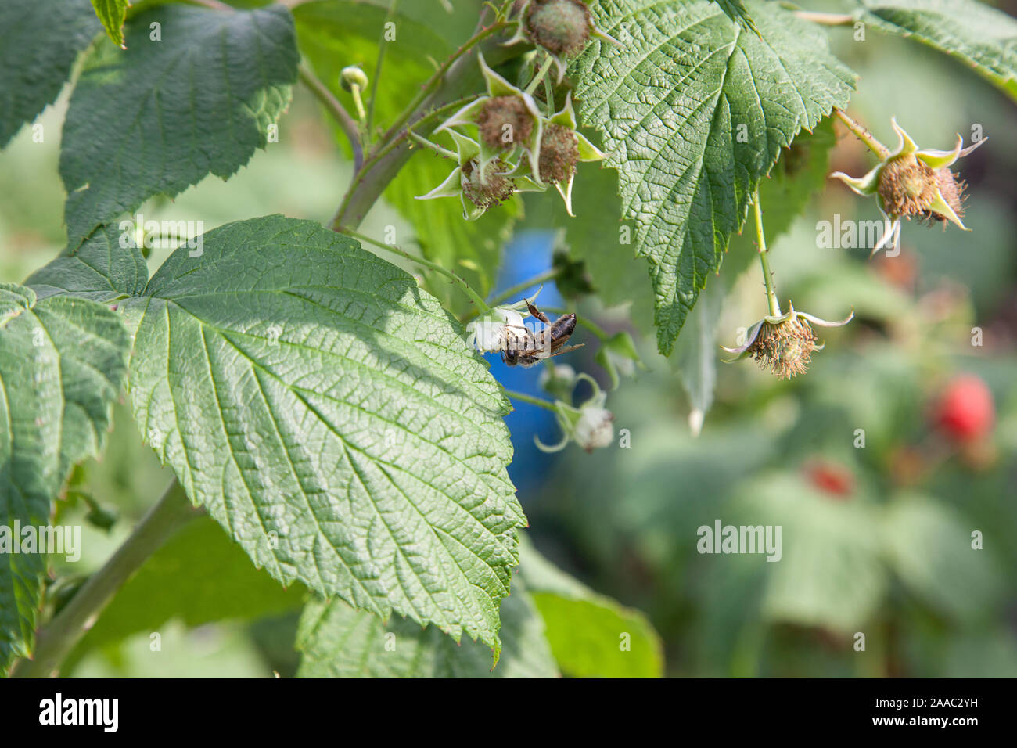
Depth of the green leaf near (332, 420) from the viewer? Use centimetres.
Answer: 21.4cm
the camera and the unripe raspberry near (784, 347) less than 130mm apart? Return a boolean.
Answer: False
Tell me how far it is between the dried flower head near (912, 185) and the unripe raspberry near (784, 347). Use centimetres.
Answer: 3.6cm
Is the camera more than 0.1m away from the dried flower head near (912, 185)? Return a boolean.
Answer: True
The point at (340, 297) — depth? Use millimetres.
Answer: 222mm
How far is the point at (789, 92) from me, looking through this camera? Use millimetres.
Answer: 220mm
